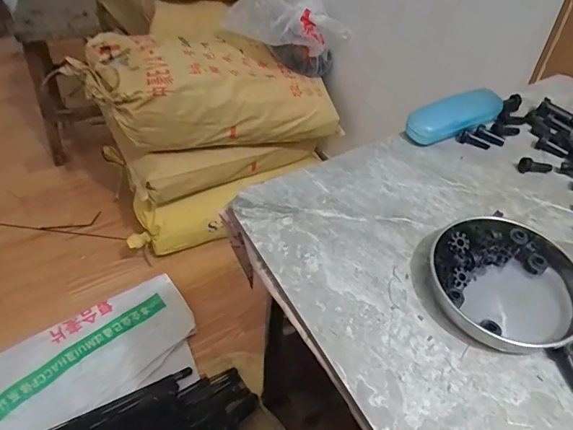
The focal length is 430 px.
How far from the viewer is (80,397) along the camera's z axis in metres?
1.041

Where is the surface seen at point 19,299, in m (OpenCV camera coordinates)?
(-0.760, 0.240, 1.223)

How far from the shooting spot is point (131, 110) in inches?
40.90

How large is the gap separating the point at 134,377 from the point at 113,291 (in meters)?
0.300

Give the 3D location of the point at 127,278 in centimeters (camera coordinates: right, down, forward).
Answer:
(-48.9, 19.4, 131.8)

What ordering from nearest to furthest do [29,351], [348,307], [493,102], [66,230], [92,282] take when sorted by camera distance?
[348,307]
[493,102]
[29,351]
[92,282]
[66,230]

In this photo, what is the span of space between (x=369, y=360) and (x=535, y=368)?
0.143m

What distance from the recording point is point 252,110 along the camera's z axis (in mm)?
1152

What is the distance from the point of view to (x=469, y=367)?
1.198 ft

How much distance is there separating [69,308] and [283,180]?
1030mm

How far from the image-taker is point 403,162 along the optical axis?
1.765ft

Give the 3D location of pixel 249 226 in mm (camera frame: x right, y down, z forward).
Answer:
(-40, 13, 456)

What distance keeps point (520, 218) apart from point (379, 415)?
0.287 meters

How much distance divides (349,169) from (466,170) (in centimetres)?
14.8

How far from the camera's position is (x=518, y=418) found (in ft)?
1.115

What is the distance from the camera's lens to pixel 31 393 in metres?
1.066

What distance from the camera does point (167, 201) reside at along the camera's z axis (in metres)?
1.224

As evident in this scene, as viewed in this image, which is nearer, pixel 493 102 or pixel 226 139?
pixel 493 102

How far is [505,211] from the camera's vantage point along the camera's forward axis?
48.9cm

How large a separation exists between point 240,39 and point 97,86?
0.418m

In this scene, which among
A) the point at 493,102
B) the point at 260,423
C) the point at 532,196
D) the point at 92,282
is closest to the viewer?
the point at 532,196

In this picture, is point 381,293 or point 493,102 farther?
point 493,102

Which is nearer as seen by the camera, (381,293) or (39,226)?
(381,293)
